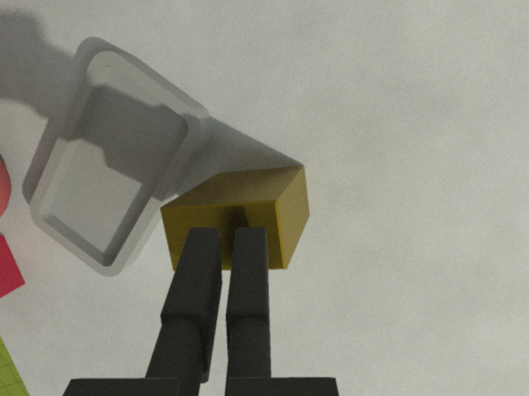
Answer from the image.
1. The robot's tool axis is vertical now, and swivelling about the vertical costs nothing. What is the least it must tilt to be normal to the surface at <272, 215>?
0°
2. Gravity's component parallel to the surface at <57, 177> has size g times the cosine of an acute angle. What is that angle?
1°
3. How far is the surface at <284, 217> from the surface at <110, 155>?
11 centimeters
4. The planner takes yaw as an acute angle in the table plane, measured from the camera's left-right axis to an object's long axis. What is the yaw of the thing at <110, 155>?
56°
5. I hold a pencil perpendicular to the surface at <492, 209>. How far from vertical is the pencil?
0°
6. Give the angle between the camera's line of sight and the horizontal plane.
69°
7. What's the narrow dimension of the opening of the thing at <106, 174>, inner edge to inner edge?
5 centimeters
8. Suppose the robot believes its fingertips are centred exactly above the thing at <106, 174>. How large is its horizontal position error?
8 centimeters
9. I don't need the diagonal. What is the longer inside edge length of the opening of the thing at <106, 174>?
9 centimeters
